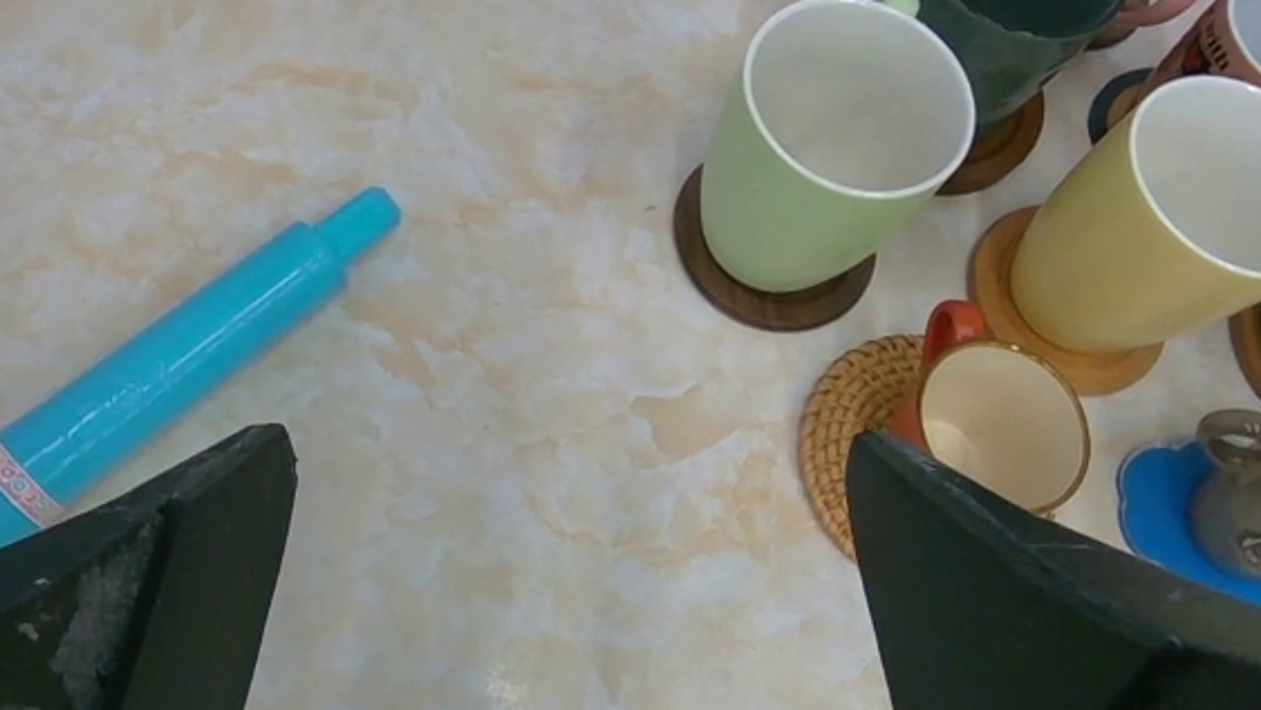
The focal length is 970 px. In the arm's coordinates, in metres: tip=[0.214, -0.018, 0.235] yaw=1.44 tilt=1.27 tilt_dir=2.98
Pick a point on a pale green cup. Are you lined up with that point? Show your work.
Pale green cup: at (845, 119)
Going straight down, the gripper lands at: (496, 622)
Error right in the picture ≈ 0.126 m
Error up in the picture ≈ 0.183 m
Picture right, in the arm's axes = (cos(yaw), sin(yaw)) = (cos(1.44), sin(1.44)) = (0.130, 0.991)
Picture up, in the arm's axes = (-sin(yaw), cos(yaw)) = (-0.991, 0.130)
Move = error right * picture right + error up * picture up = 0.126 * (0.130, 0.991) + 0.183 * (-0.991, 0.130) = (-0.165, 0.149) m
New position = tip + move = (0.214, -0.018) + (-0.165, 0.149) = (0.049, 0.131) m
Length of the move = sqrt((-0.165)^2 + 0.149^2) = 0.222 m
Lined up (within 0.02 m)? 0.222 >= 0.02, so no
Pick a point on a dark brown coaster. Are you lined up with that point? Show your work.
Dark brown coaster: at (800, 310)
Going straight down, the gripper lands at: (496, 622)
Error right in the picture ≈ 0.123 m
Error up in the picture ≈ 0.128 m
Picture right, in the arm's axes = (cos(yaw), sin(yaw)) = (cos(1.44), sin(1.44)) = (0.130, 0.991)
Picture up, in the arm's axes = (-sin(yaw), cos(yaw)) = (-0.991, 0.130)
Move = error right * picture right + error up * picture up = 0.123 * (0.130, 0.991) + 0.128 * (-0.991, 0.130) = (-0.111, 0.139) m
New position = tip + move = (0.214, -0.018) + (-0.111, 0.139) = (0.103, 0.121) m
Length of the move = sqrt((-0.111)^2 + 0.139^2) = 0.178 m
Lined up (within 0.02 m)? 0.178 >= 0.02, so no
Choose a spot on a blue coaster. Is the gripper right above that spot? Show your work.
Blue coaster: at (1163, 471)
Going straight down, the gripper lands at: (496, 622)
Error right in the picture ≈ 0.277 m
Error up in the picture ≈ 0.066 m
Picture right, in the arm's axes = (cos(yaw), sin(yaw)) = (cos(1.44), sin(1.44)) = (0.130, 0.991)
Picture up, in the arm's axes = (-sin(yaw), cos(yaw)) = (-0.991, 0.130)
Move = error right * picture right + error up * picture up = 0.277 * (0.130, 0.991) + 0.066 * (-0.991, 0.130) = (-0.029, 0.283) m
New position = tip + move = (0.214, -0.018) + (-0.029, 0.283) = (0.185, 0.265) m
Length of the move = sqrt((-0.029)^2 + 0.283^2) = 0.284 m
Lined up (within 0.02 m)? 0.284 >= 0.02, so no
